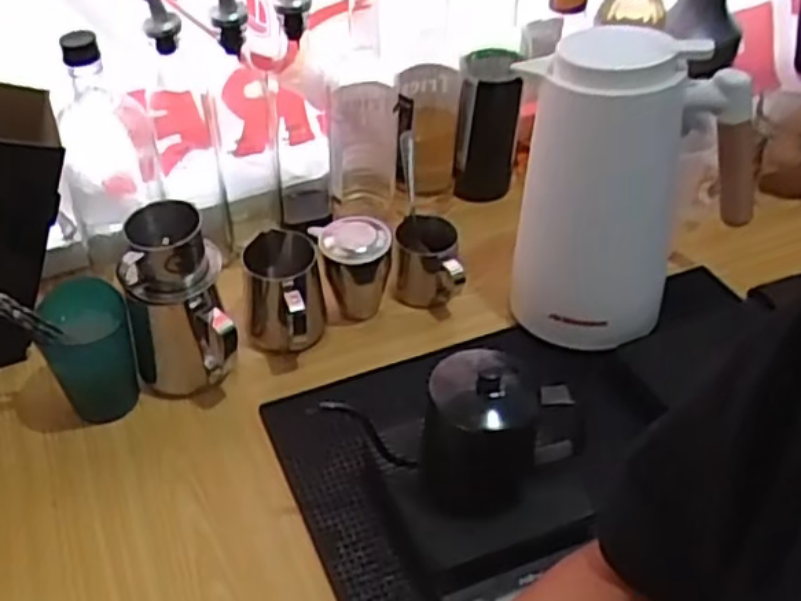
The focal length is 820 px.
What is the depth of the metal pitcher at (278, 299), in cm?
73.4
